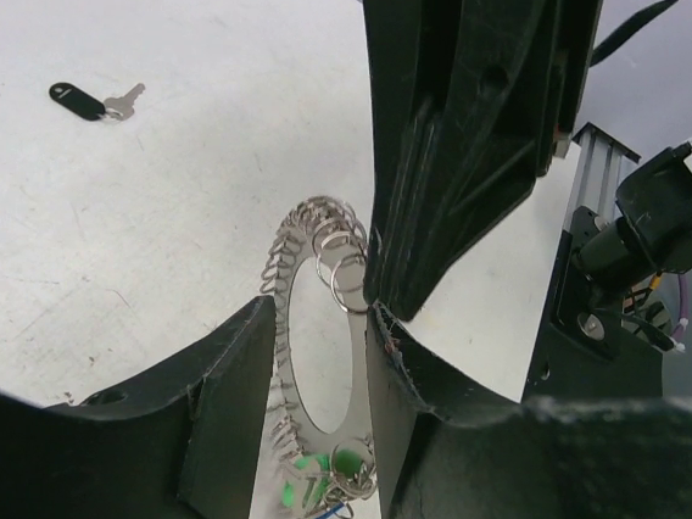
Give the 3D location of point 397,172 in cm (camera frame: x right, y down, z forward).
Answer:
(1.6, -2.8, 15.3)

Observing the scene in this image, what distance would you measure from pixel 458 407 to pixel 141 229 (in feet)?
1.07

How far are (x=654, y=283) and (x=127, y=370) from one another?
19.96 inches

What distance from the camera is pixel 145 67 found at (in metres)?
0.45

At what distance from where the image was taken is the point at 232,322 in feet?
0.39

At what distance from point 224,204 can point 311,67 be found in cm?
24.0

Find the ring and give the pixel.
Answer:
(313, 219)

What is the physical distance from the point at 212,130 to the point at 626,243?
15.66 inches

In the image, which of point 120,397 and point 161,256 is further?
point 161,256

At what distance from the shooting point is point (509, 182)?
17.9 centimetres

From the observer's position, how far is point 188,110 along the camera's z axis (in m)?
0.43

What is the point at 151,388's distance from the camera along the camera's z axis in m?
0.08

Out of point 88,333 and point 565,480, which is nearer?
point 565,480

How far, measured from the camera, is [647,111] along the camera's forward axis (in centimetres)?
66.3

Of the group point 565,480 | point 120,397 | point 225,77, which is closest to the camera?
point 565,480

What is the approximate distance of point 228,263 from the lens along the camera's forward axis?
0.36 meters

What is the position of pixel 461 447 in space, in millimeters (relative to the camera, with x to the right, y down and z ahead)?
(11, 18, 46)

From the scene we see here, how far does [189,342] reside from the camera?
31.5cm
